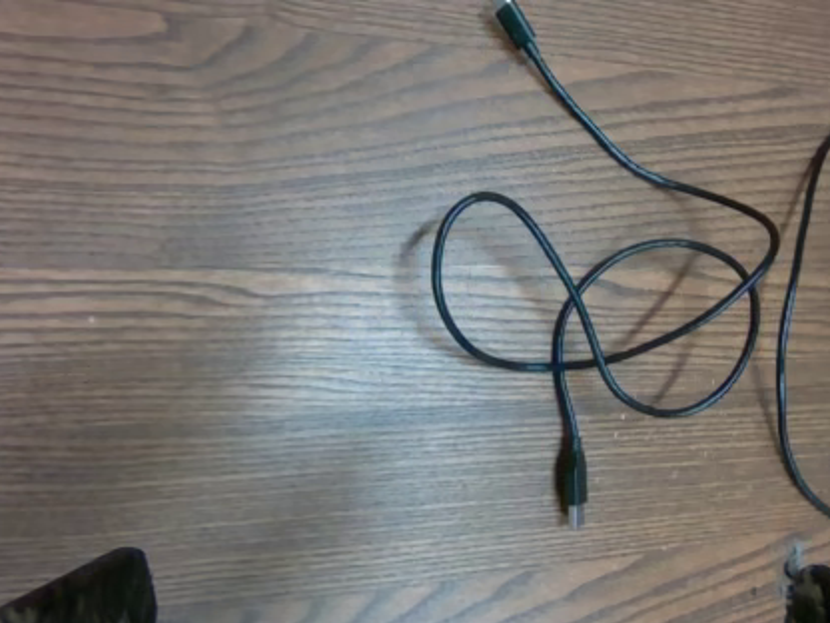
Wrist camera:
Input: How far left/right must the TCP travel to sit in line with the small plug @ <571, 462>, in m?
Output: Right 0.051 m
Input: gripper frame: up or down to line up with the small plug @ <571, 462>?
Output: Down
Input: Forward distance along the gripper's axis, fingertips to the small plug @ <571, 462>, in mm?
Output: Approximately 222 mm
